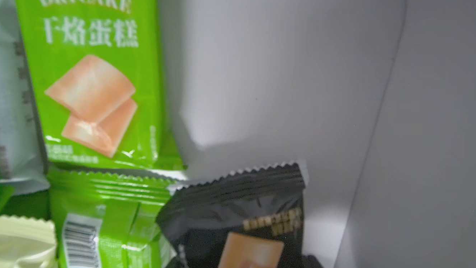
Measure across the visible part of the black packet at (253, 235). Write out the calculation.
Real size ≈ 4.2 cm
Endpoints: (182, 265), (302, 215)
Size in pixels = √((302 − 182)² + (265 − 215)²) = 130 px
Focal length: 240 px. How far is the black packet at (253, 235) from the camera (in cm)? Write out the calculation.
Distance from the camera = focal length × real size / size in pixels = 240 × 4.2 / 130 = 7.8 cm
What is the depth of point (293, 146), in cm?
10.0
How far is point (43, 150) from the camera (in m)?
0.094
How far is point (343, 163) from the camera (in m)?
0.102
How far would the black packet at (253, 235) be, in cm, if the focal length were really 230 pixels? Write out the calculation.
Distance from the camera = focal length × real size / size in pixels = 230 × 4.2 / 130 = 7.4 cm
